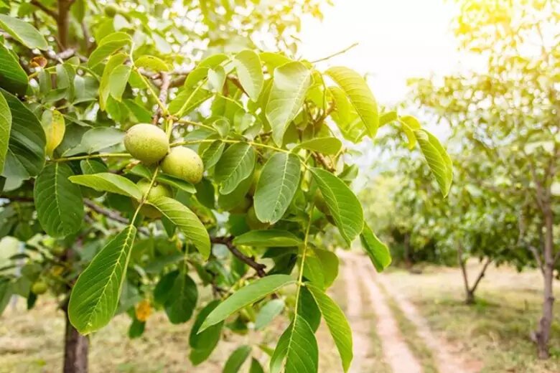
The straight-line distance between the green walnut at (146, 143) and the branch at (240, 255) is 25.5 centimetres.
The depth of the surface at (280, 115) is 74.5 centimetres.
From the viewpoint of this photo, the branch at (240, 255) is 93.5 centimetres away.
